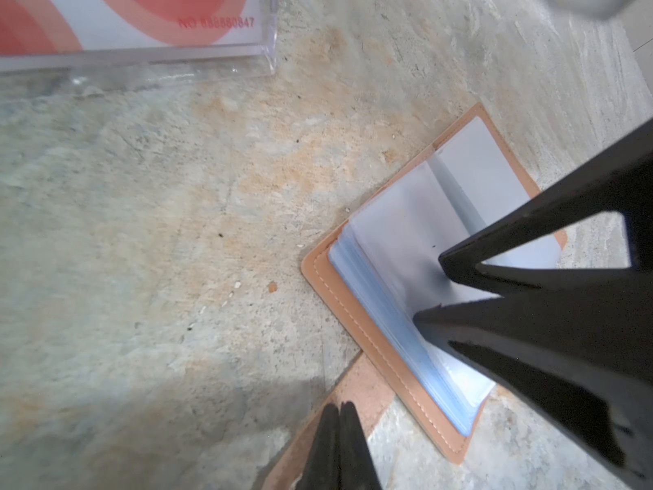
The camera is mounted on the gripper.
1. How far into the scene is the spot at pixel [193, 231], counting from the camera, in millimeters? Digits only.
91
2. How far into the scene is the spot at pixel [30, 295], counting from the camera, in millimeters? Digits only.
72
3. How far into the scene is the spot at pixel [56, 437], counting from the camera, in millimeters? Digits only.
67
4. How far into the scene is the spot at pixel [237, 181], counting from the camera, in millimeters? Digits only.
100
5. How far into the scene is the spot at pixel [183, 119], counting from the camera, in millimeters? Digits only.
98
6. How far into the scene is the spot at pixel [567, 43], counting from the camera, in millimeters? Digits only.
274
